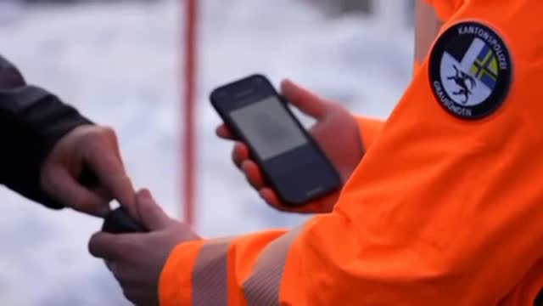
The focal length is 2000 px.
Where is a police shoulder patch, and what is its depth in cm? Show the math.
Pixel: (470, 70)
Edges: (467, 22), (472, 119)
Span in the image = sqrt((472 - 467)^2 + (119 - 22)^2) = 97 px
Real span ≈ 7.9 cm
Depth = focal length * real span / span in the image = 2000 * 7.9 / 97 = 162.9 cm
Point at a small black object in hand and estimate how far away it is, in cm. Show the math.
Pixel: (121, 223)
Edges: (104, 220), (147, 230)
Span in the image = sqrt((147 - 104)^2 + (230 - 220)^2) = 44 px
Real span ≈ 4.2 cm
Depth = focal length * real span / span in the image = 2000 * 4.2 / 44 = 190.9 cm
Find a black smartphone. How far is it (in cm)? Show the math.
Pixel: (276, 140)
Edges: (228, 84), (321, 195)
Span in the image = sqrt((321 - 228)^2 + (195 - 84)^2) = 145 px
Real span ≈ 15.0 cm
Depth = focal length * real span / span in the image = 2000 * 15.0 / 145 = 206.9 cm
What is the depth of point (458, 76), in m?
1.643
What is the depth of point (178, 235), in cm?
188.9
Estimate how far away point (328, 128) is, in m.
2.112
